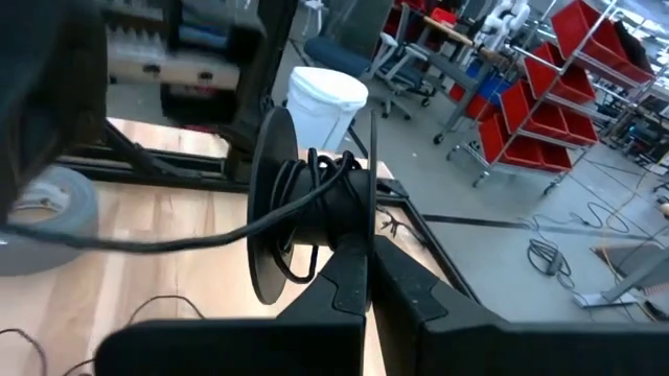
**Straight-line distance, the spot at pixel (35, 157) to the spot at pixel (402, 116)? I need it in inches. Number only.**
154.5

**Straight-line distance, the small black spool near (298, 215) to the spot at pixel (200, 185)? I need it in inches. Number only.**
19.2

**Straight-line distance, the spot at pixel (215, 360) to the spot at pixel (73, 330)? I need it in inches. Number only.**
16.2

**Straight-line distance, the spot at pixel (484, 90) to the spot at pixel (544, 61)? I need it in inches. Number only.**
28.2

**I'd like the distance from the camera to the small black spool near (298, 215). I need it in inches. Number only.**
4.8

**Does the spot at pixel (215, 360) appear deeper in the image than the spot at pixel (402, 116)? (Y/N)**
N.

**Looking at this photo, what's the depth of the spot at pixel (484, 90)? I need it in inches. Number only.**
130.7

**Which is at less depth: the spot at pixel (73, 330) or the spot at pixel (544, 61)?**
spot at pixel (73, 330)

